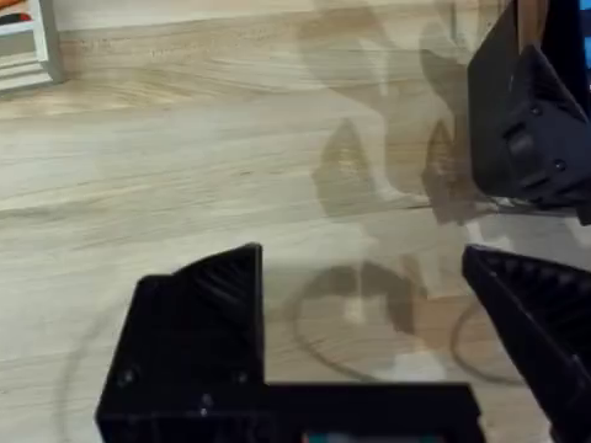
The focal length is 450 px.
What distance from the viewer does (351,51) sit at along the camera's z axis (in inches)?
19.47

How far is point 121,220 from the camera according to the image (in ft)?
1.382

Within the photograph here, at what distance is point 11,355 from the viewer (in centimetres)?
38.2

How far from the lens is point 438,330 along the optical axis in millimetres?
435

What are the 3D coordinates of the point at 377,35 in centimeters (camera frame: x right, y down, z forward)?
(8.9, -20.5, 50.3)

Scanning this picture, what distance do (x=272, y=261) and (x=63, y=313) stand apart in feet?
0.649

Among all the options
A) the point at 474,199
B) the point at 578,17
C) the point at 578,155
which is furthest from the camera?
the point at 474,199

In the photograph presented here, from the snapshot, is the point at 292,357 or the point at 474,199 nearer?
the point at 292,357

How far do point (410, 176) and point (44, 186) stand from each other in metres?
0.363

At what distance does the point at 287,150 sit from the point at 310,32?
5.54 inches

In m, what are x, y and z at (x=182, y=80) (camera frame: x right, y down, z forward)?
(-0.118, -0.147, 0.463)

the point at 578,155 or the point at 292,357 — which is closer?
the point at 578,155

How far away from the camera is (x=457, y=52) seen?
1.672 feet

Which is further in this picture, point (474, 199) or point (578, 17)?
point (474, 199)

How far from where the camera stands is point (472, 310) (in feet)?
1.455

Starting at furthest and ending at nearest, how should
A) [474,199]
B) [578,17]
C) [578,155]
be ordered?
[474,199], [578,17], [578,155]

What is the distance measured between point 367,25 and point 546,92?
26.8 centimetres

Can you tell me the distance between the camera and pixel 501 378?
0.432m

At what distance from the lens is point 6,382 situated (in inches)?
14.84

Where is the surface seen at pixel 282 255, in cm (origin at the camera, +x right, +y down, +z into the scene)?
(-1.3, 3.3, 43.3)

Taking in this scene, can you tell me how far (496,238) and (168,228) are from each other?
327 millimetres

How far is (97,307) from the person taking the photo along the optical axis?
0.401 metres
